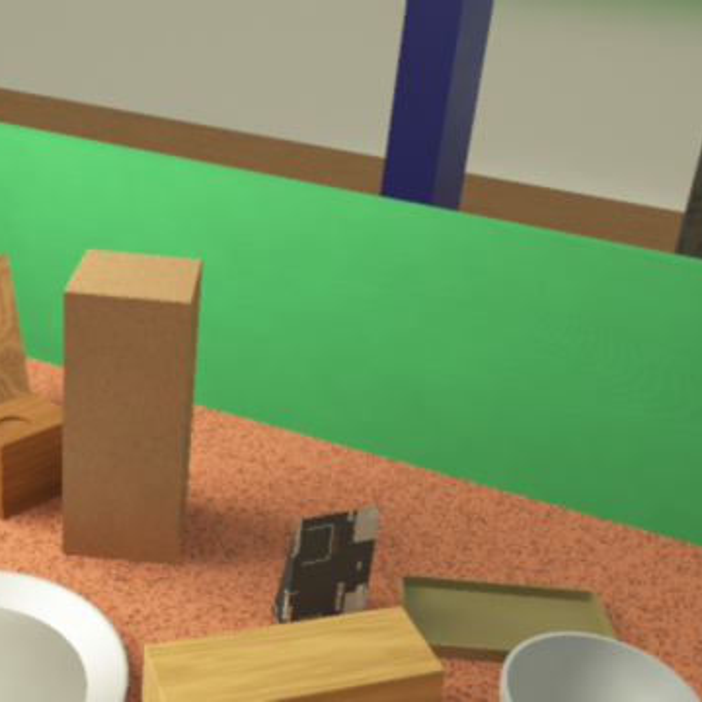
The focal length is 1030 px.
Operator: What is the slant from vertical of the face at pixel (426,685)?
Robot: 1 degree
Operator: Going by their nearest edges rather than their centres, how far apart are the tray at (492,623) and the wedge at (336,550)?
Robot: 2.3 centimetres
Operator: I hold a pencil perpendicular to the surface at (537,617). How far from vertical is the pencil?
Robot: 0 degrees
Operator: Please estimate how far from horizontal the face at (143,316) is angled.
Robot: 90 degrees
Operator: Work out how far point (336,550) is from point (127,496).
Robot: 13.4 centimetres
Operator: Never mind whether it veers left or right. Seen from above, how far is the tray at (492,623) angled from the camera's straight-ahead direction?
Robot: 84 degrees
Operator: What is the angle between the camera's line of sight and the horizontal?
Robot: 24 degrees
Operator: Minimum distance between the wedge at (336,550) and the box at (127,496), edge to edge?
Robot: 7.2 centimetres
